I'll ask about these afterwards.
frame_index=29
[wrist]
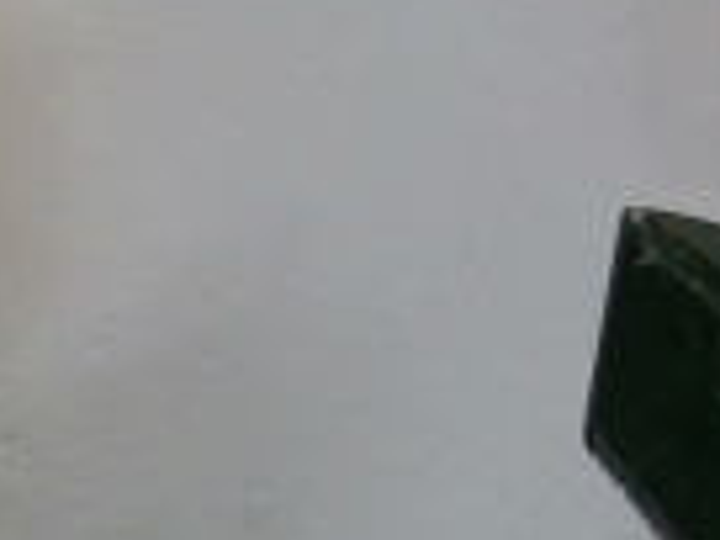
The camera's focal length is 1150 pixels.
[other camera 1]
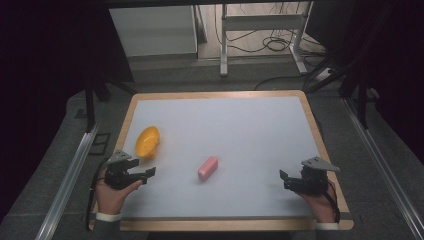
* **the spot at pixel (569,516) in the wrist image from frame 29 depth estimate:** 191mm
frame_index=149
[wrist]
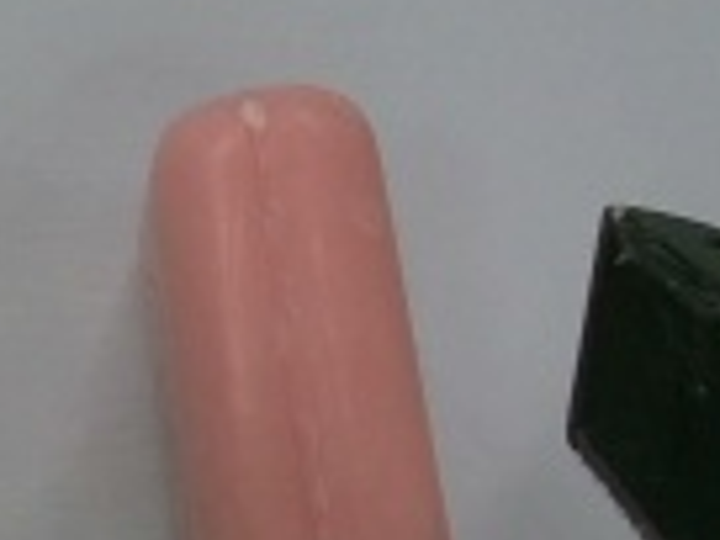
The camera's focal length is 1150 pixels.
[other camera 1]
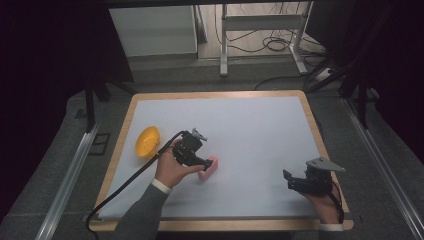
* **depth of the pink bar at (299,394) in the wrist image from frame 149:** 135mm
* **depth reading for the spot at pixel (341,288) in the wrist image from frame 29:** 199mm
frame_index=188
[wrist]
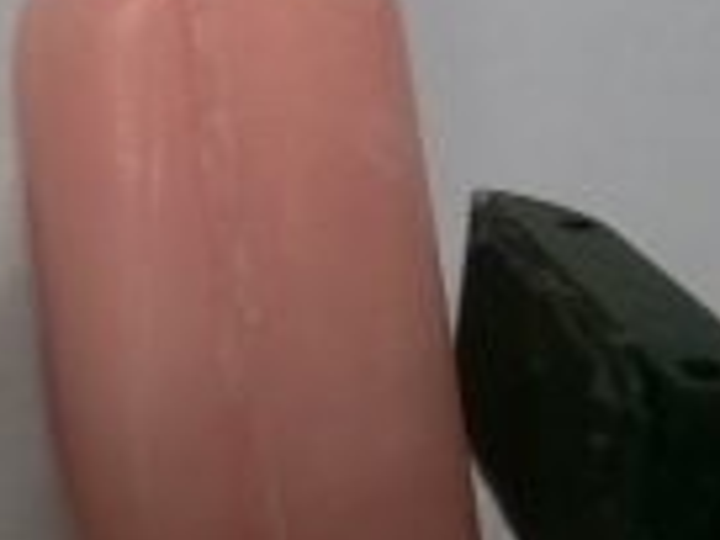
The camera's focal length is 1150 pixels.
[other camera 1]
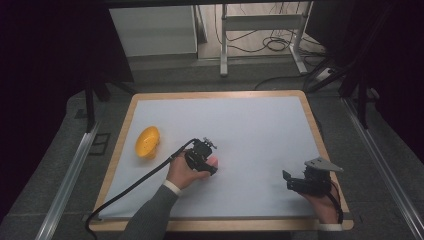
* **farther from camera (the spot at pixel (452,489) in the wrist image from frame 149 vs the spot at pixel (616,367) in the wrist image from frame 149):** the spot at pixel (452,489) in the wrist image from frame 149
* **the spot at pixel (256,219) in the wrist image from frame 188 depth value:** 78mm
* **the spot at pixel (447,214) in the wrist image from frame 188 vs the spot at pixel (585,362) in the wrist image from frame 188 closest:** the spot at pixel (585,362) in the wrist image from frame 188
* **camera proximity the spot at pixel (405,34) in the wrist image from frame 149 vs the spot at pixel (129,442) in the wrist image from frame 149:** the spot at pixel (129,442) in the wrist image from frame 149
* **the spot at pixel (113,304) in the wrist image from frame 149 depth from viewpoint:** 187mm
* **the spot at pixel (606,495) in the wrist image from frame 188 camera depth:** 81mm
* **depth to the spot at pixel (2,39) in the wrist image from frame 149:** 194mm
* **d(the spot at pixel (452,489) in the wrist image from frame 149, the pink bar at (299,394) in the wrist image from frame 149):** 64mm
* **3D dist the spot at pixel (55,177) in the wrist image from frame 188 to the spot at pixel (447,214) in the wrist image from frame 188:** 67mm
